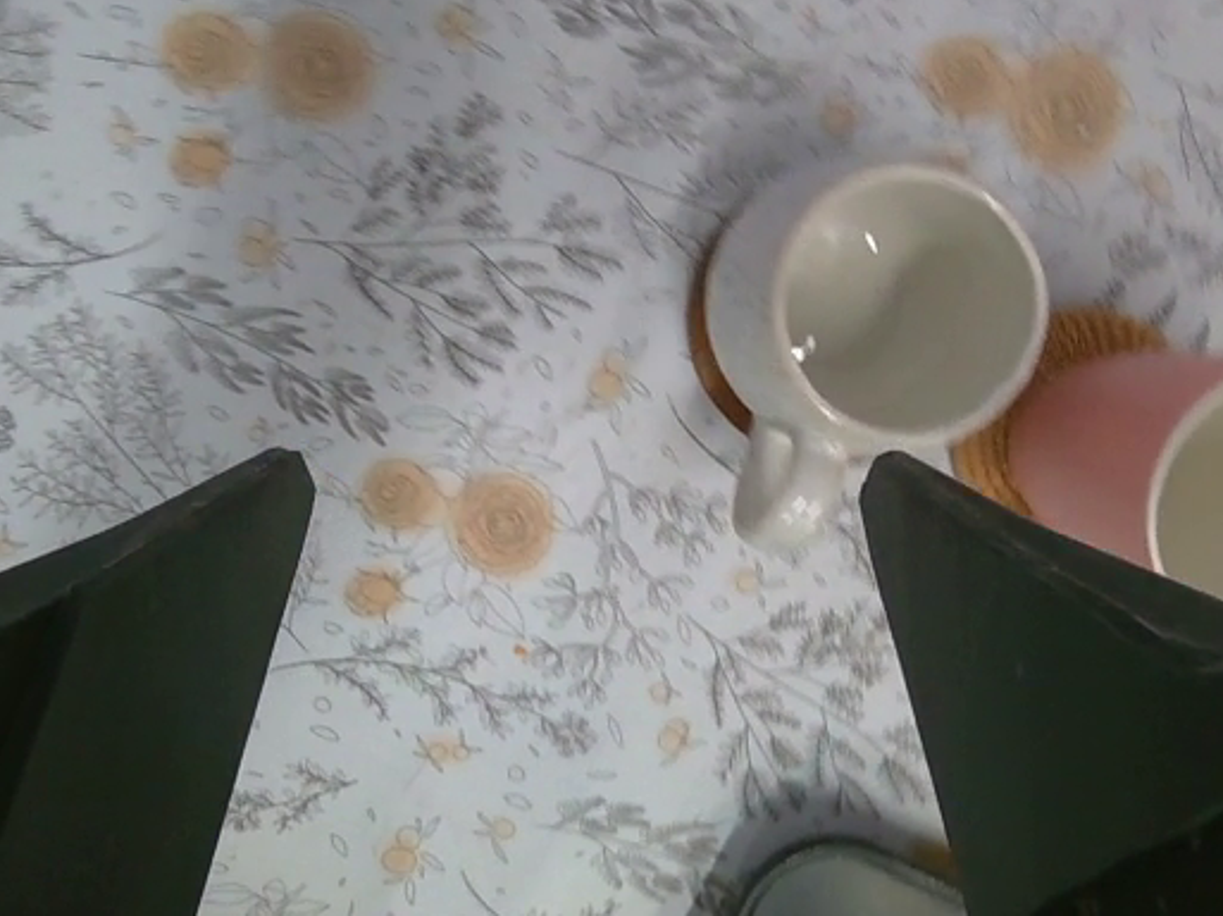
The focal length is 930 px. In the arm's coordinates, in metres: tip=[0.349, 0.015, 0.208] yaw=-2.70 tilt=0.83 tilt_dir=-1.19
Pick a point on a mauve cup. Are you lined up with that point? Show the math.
Mauve cup: pixel (1207, 468)
Where the gripper would land, going straight down: (560, 380)
Offset right in the image ≈ 0.207 m
Offset up in the image ≈ -0.026 m
Image right, in the arm's axes = (cos(yaw), sin(yaw)) = (cos(-2.70), sin(-2.70)) = (-0.904, -0.427)
Image up, in the arm's axes = (-sin(yaw), cos(yaw)) = (0.427, -0.904)
Move = offset right × image right + offset up × image up = 0.207 × (-0.904, -0.427) + (-0.026) × (0.427, -0.904) = (-0.198, -0.065) m
Goal = tip + move = (0.349, 0.015) + (-0.198, -0.065) = (0.151, -0.050) m
Distance to move = √((-0.198)² + (-0.065)²) = 0.208 m
Lined up (within 0.02 m)? 0.208 ≥ 0.02, so no
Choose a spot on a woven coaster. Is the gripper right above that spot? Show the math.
Woven coaster: pixel (1081, 332)
Where the gripper would land, going straight down: (560, 380)
Offset right in the image ≈ 0.196 m
Offset up in the image ≈ 0.017 m
Image right, in the arm's axes = (cos(yaw), sin(yaw)) = (cos(-2.70), sin(-2.70)) = (-0.904, -0.427)
Image up, in the arm's axes = (-sin(yaw), cos(yaw)) = (0.427, -0.904)
Move = offset right × image right + offset up × image up = 0.196 × (-0.904, -0.427) + 0.017 × (0.427, -0.904) = (-0.170, -0.099) m
Goal = tip + move = (0.349, 0.015) + (-0.170, -0.099) = (0.179, -0.084) m
Distance to move = √((-0.170)² + (-0.099)²) = 0.197 m
Lined up (within 0.02 m)? 0.197 ≥ 0.02, so no
